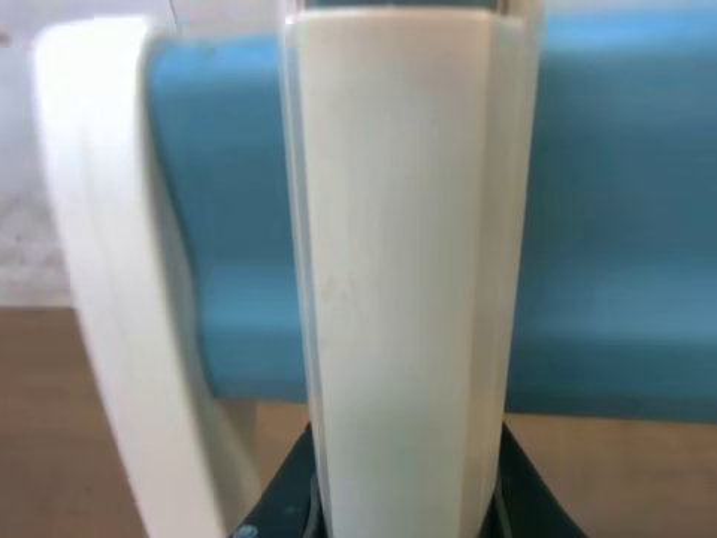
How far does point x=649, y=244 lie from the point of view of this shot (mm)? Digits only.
69

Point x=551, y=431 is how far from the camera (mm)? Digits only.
321

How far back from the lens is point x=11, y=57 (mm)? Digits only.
396

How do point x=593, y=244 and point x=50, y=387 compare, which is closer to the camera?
point x=593, y=244

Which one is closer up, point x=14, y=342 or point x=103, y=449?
point x=103, y=449

